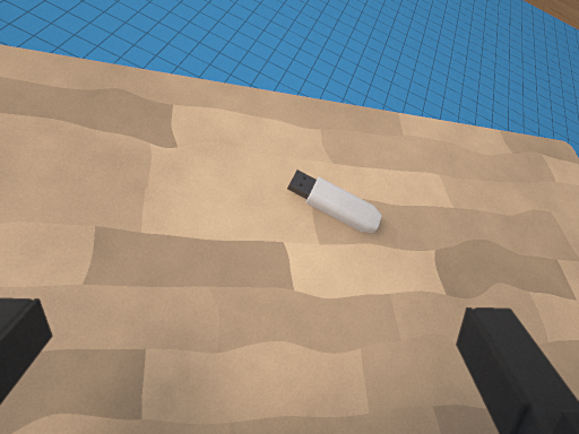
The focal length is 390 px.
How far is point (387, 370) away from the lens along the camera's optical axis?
0.175 meters

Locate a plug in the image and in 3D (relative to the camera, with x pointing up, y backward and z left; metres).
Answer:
(336, 202), at (0.007, -0.202, -0.024)

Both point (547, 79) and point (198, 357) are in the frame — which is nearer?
point (198, 357)

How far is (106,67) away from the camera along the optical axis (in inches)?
8.44

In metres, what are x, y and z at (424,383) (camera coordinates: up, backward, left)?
(-0.076, -0.177, -0.061)

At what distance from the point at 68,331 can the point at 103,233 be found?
0.139ft

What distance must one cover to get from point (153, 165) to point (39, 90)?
2.72 inches

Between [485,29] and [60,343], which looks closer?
[60,343]

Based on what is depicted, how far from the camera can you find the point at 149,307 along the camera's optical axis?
15.9cm

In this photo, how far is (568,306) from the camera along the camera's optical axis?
0.226m

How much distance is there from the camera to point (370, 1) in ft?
1.105

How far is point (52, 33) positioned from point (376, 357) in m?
0.242

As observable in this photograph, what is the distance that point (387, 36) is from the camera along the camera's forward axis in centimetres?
31.7

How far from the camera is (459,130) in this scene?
0.280 metres

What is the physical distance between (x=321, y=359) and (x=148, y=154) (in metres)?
0.129

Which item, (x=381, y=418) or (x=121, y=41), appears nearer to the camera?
(x=381, y=418)

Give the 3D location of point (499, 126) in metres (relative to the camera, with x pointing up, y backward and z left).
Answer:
(0.070, -0.300, -0.162)

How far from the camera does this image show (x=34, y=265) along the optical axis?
154 millimetres
